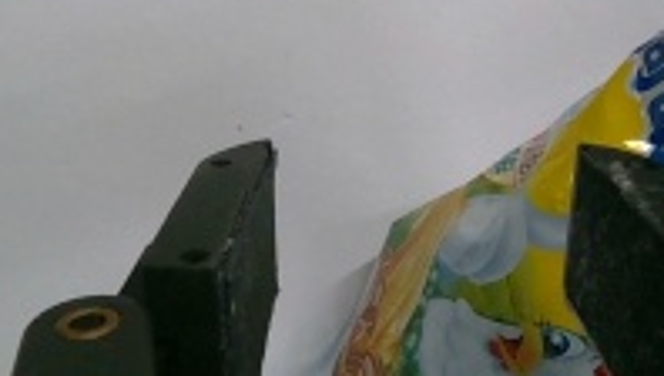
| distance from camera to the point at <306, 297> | 22.1cm |
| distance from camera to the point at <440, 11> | 30.3cm |
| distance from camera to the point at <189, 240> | 8.0cm |
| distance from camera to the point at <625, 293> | 8.6cm |
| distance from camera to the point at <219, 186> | 9.4cm |
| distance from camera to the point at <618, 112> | 15.1cm |
